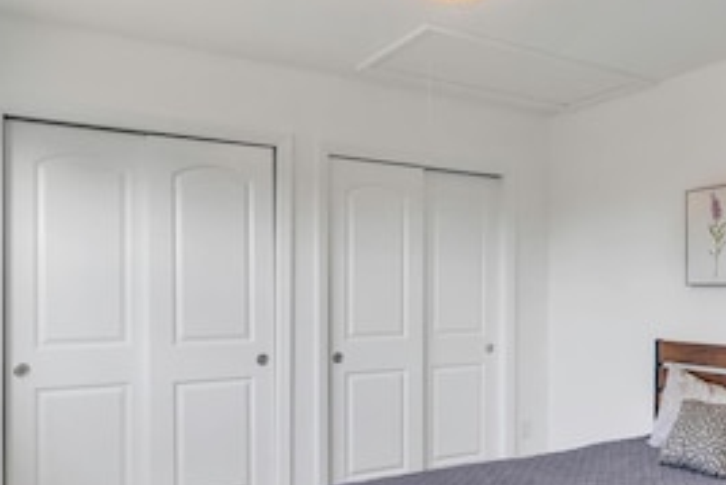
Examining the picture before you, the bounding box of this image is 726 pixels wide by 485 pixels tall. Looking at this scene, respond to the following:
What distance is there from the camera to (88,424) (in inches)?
143

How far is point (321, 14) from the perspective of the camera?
3289mm

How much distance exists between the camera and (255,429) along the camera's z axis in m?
3.93

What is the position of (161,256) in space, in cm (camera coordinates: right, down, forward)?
(-94, 8, 377)

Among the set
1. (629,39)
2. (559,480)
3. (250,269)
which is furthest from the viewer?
(250,269)

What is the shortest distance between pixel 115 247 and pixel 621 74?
2669 mm

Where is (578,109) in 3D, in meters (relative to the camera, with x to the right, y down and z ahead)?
(1.36, -0.82, 4.53)

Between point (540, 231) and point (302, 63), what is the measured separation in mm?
1843

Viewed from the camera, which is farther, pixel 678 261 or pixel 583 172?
pixel 583 172

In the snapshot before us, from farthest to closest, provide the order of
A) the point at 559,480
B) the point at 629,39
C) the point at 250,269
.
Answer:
the point at 250,269
the point at 629,39
the point at 559,480

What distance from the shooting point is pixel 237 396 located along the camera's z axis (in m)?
3.90

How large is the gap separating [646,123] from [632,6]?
3.93ft

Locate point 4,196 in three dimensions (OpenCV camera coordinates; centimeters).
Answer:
(-153, -19, 354)

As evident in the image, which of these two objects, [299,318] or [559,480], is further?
[299,318]

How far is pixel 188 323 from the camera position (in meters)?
3.81

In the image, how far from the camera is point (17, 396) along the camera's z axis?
3518 millimetres

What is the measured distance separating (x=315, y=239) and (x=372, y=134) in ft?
2.26

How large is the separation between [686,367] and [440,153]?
186cm

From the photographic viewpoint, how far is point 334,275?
4.17 meters

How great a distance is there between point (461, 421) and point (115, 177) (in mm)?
2390

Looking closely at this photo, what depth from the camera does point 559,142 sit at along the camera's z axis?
471cm

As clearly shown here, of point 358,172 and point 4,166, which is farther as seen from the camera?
point 358,172

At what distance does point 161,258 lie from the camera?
377 centimetres
